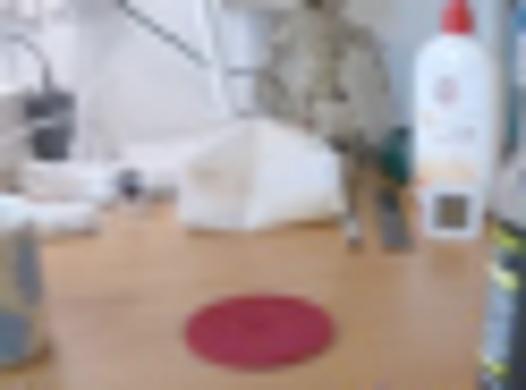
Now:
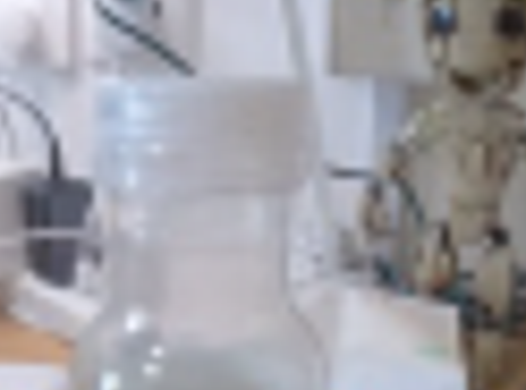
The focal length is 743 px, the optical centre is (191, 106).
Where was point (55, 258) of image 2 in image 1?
[52, 143]
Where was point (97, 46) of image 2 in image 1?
[58, 1]
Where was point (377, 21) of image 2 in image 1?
out of view
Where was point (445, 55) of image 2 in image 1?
out of view
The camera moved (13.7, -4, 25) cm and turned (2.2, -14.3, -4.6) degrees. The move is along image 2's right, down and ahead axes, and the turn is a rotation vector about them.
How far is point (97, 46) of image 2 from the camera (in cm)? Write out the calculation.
Match in image 1: (58, 1)
Lens distortion: small
With the camera's turn undone = (58, 1) rotated by (-2.2, 14.3, 4.6) degrees = (252, 28)
Disparity in x = 252 - 97 = 155 px
Pixels from centre = 252 - 191 = 61 px
Depth = (focal length * move right - pixels from centre * move ahead) / disparity = (743 * 13.7 - 61 * 25) / 155 = (10179.1 - 1525) / 155 = 8654.1 / 155 = 55.8 cm
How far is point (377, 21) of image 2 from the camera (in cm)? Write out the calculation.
Match in image 1: out of view, so can't triangulate
Depth by eye: about 46.4 cm
